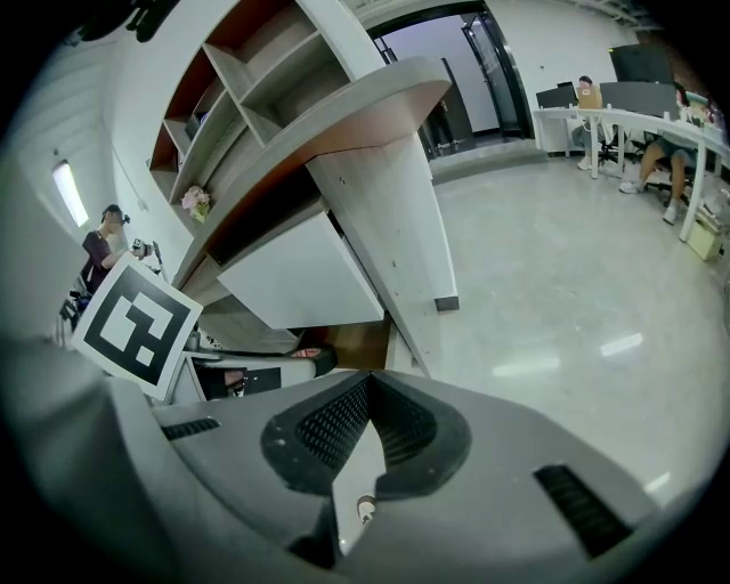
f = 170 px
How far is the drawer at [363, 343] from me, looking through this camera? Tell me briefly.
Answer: Seen from the camera, the drawer at [363, 343] lies at a depth of 11.9 in.
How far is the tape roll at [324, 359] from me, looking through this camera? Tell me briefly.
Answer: Seen from the camera, the tape roll at [324, 359] lies at a depth of 7.1 in.
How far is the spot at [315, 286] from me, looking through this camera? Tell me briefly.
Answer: Seen from the camera, the spot at [315, 286] lies at a depth of 6.2 in.
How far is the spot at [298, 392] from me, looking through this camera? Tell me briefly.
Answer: Seen from the camera, the spot at [298, 392] lies at a depth of 2.9 in.
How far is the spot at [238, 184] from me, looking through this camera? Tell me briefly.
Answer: Seen from the camera, the spot at [238, 184] lies at a depth of 2.8 in.
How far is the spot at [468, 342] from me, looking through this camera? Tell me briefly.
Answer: Seen from the camera, the spot at [468, 342] lies at a depth of 24.6 in.
